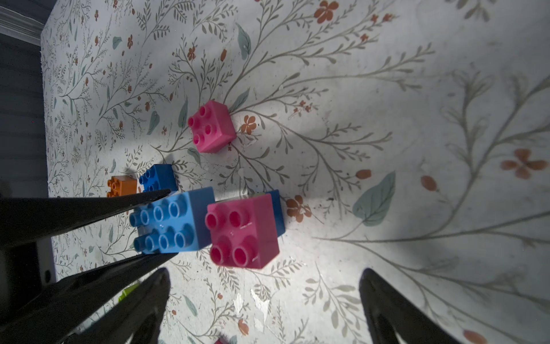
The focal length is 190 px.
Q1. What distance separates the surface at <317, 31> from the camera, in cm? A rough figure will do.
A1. about 13 cm

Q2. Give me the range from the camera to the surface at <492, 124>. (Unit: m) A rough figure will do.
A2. about 0.09 m

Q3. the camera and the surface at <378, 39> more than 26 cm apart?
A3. no

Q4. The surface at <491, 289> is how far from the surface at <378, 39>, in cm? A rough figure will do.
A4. about 13 cm

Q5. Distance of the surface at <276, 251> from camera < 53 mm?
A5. no

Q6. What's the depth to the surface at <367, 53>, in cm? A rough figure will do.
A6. about 12 cm

